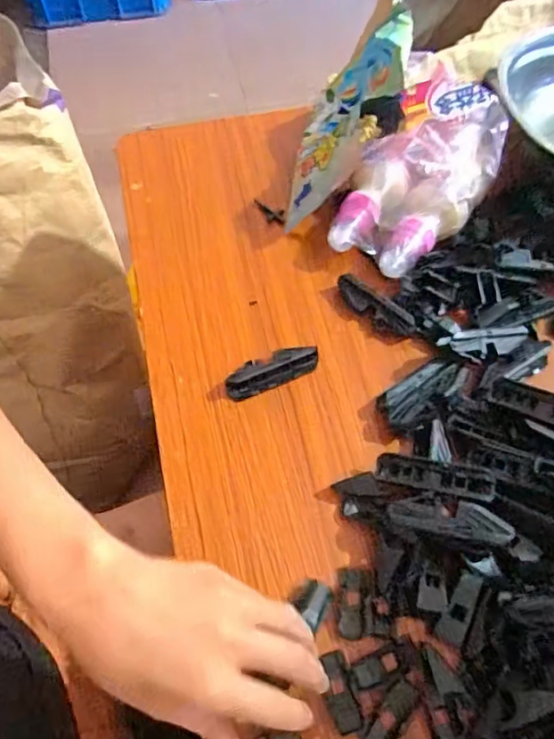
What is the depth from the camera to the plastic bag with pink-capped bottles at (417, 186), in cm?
42.3
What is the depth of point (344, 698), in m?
0.318
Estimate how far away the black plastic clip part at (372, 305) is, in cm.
43.3
